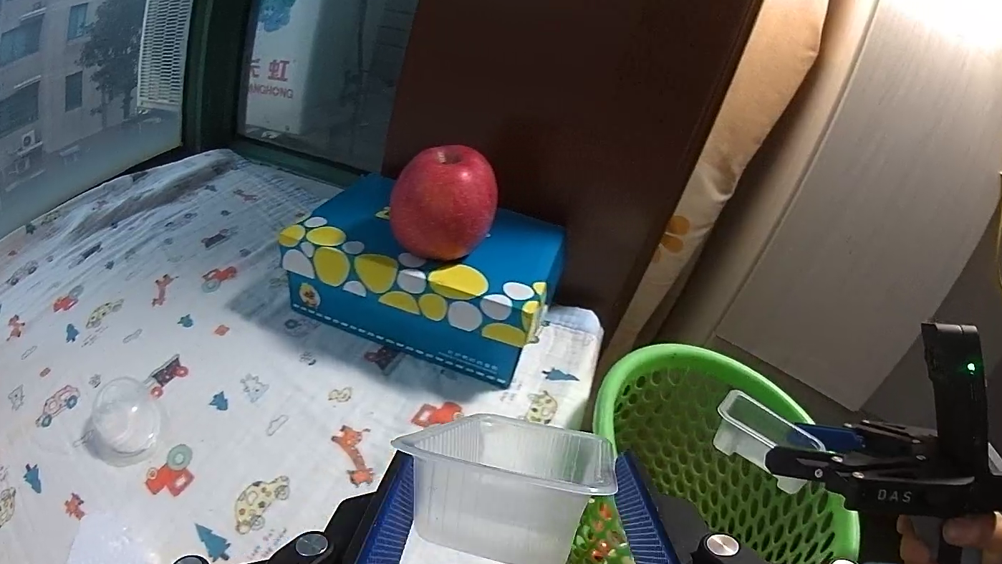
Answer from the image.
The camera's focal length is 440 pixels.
Set the gripper width for the apple: how wide is it?

About 79 mm

Tell me: the apple or the cartoon-print cloth near [155, 276], which is nearer the camera?

The apple

